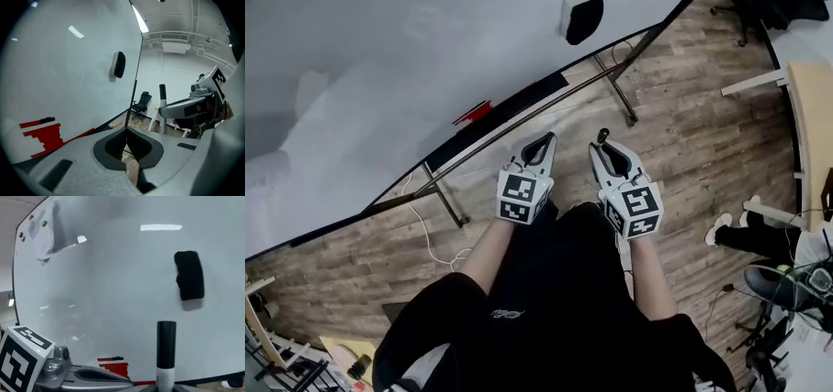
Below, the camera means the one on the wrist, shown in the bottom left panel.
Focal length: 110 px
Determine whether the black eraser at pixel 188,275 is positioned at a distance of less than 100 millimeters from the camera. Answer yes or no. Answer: No
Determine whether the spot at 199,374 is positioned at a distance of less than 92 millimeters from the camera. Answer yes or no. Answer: No
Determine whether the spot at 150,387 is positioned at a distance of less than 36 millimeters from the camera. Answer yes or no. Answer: No
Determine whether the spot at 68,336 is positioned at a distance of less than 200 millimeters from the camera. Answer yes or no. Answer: No
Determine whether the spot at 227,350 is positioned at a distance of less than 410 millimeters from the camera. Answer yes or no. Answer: Yes
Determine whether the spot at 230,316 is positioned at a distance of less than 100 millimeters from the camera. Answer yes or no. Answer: No
